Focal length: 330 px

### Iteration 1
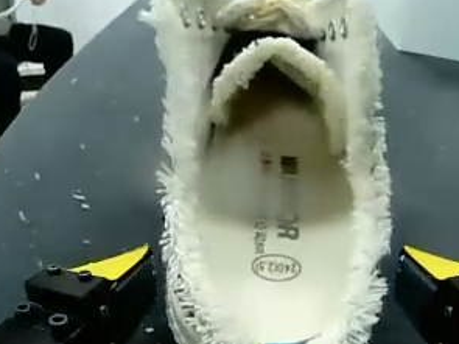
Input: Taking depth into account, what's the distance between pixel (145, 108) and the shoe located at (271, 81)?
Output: 10.6 centimetres
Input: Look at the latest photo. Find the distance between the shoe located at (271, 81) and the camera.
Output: 16.6 centimetres
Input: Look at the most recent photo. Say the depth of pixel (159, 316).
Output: 12.1 centimetres

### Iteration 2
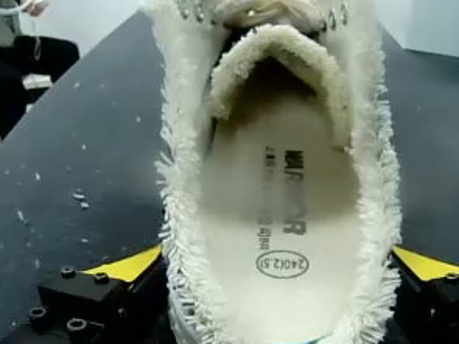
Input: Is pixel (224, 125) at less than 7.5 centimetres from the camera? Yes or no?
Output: No
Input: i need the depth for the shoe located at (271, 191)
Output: 13.6 centimetres
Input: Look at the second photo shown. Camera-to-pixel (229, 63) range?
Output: 11.7 centimetres
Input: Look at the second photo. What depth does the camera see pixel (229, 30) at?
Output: 17.1 centimetres
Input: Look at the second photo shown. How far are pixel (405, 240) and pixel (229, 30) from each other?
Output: 14.3 centimetres
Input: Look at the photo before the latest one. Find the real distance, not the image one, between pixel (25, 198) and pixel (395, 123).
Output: 25.1 centimetres
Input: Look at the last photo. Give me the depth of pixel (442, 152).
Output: 17.9 centimetres
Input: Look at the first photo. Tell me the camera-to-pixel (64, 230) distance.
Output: 15.1 centimetres
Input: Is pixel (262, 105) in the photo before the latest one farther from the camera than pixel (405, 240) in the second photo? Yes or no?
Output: Yes
